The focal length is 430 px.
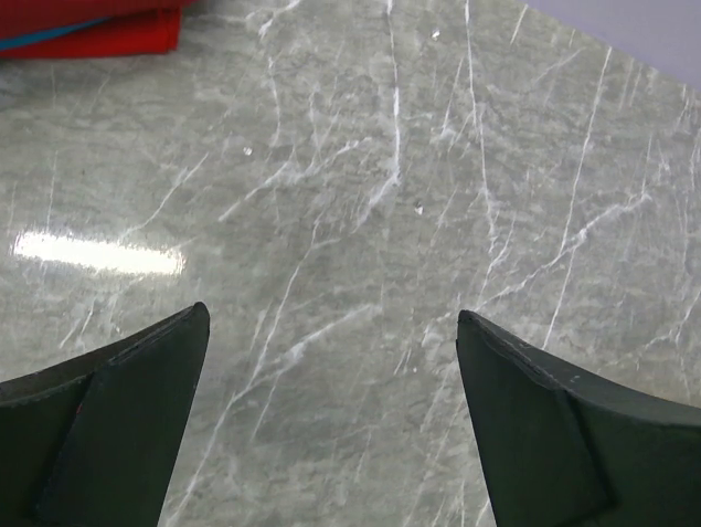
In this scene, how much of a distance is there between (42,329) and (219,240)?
0.142 meters

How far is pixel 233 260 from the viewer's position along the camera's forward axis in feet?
1.195

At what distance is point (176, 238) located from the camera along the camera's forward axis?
34.8 cm

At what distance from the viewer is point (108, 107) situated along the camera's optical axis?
337mm

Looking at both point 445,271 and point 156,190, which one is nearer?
point 156,190

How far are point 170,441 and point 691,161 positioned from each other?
2.562ft

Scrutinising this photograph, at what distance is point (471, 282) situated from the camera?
457 mm

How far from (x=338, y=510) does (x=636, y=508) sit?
0.372 meters

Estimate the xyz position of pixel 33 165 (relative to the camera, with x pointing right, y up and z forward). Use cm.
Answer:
(-23.3, 7.2, 31.4)

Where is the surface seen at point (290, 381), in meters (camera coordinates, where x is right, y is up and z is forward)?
(-0.052, -0.102, 0.373)

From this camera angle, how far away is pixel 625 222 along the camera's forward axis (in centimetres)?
56.3

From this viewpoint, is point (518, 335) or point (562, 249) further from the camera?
point (562, 249)

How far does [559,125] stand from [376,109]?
0.251 metres

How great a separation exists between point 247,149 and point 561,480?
0.355 meters

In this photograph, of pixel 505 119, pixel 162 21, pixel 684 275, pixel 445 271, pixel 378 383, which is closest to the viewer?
pixel 162 21

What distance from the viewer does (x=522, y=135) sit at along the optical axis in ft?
1.659

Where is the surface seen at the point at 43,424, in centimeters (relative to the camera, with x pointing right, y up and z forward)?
(-5.1, -2.7, 7.0)

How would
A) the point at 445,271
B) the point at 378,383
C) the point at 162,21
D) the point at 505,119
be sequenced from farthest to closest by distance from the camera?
the point at 505,119, the point at 445,271, the point at 378,383, the point at 162,21

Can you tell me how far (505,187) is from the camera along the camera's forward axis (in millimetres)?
487

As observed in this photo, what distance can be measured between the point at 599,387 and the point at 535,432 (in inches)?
0.61

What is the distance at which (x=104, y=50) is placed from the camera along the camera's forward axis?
0.332 meters

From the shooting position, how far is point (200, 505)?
33.6 centimetres
